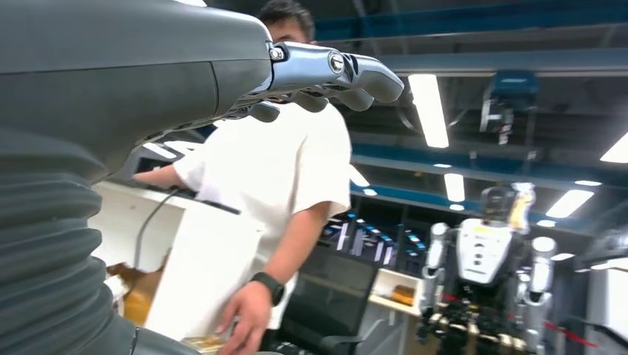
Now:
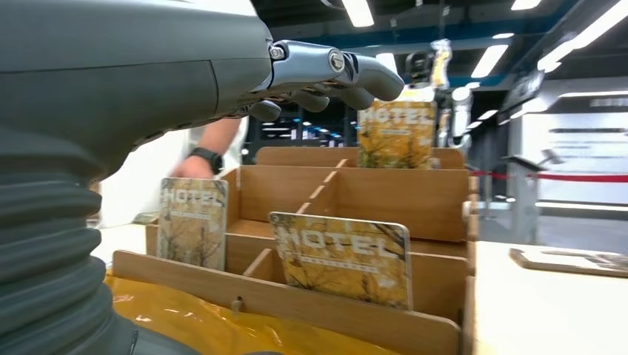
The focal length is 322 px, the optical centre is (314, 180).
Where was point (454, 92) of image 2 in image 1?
[535, 241]
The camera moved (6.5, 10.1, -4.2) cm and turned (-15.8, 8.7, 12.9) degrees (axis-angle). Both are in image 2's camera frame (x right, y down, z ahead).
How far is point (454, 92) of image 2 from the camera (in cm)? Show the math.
Same point in image 1: (535, 241)
Lens distortion: small
With the camera's turn undone = (535, 241) rotated by (15.8, -8.7, -12.9) degrees = (468, 109)
Parallax in y = 109 − 92 = 17 px
Pixels from centre = 109 − 180 = -71 px
Depth = (focal length × move down − pixels from centre × move ahead) ÷ parallax = (322 × 10.1 − (-71) × (-4.2)) ÷ 17 = (3252.2 − 298.2) ÷ 17 = 2954 ÷ 17 = 173.8 cm
